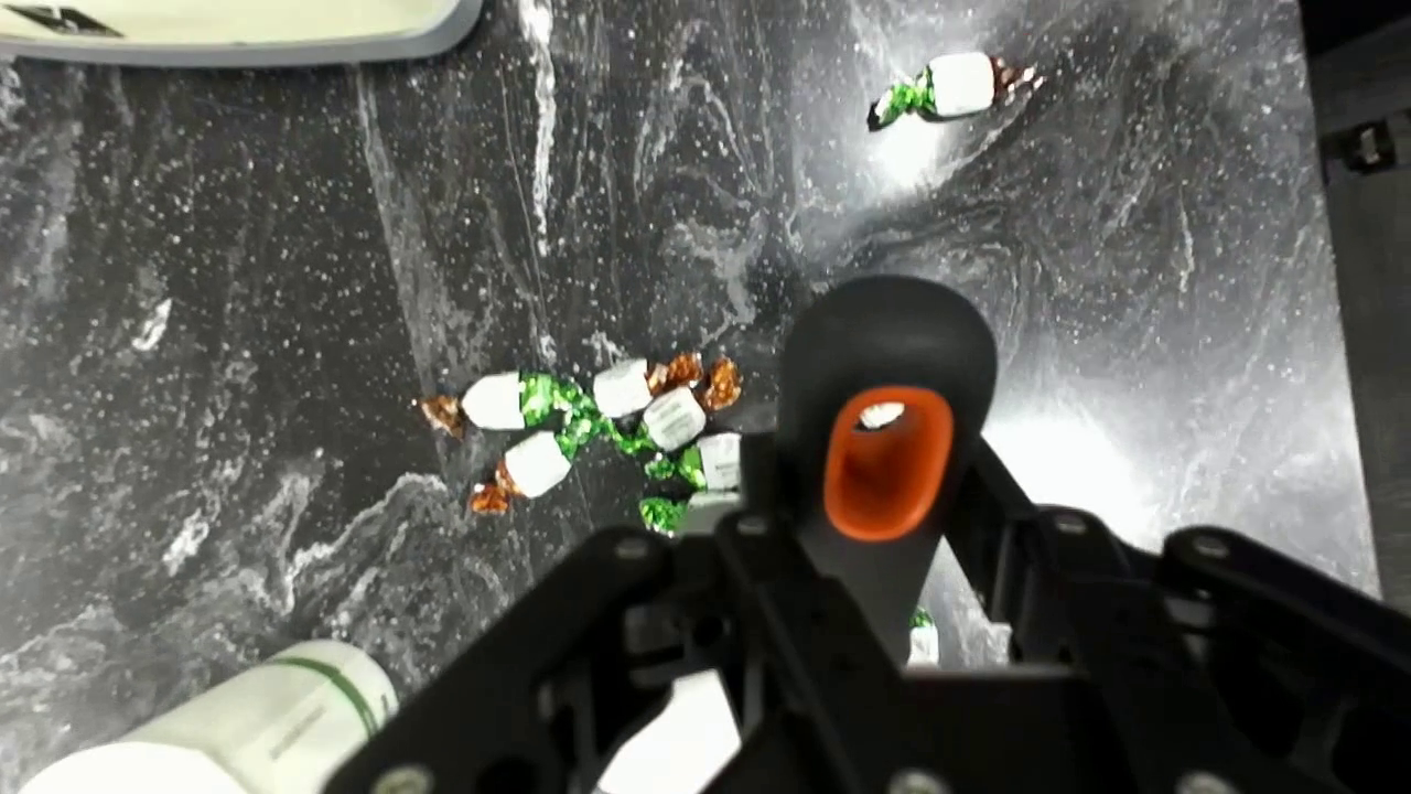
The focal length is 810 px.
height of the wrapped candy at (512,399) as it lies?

16 millimeters

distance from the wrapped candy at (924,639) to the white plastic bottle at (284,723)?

238 millimeters

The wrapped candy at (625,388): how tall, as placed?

16 millimeters

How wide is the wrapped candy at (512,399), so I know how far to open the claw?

22 millimeters

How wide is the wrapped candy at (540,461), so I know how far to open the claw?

21 millimeters

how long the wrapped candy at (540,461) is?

51 millimeters

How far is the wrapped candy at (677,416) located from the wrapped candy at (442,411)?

95 millimeters

